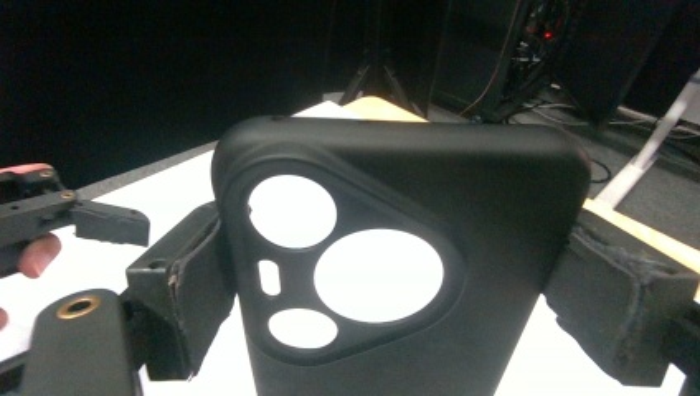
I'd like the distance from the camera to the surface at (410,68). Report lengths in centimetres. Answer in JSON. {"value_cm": 146.7}
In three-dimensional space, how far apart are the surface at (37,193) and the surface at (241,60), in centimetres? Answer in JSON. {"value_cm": 108.5}
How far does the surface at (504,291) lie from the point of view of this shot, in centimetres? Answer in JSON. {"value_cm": 8.3}
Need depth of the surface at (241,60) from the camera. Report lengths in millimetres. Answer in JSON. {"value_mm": 1171}
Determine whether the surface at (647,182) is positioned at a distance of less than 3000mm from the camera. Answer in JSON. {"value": true}
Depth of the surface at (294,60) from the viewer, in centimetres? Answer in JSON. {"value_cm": 132.1}
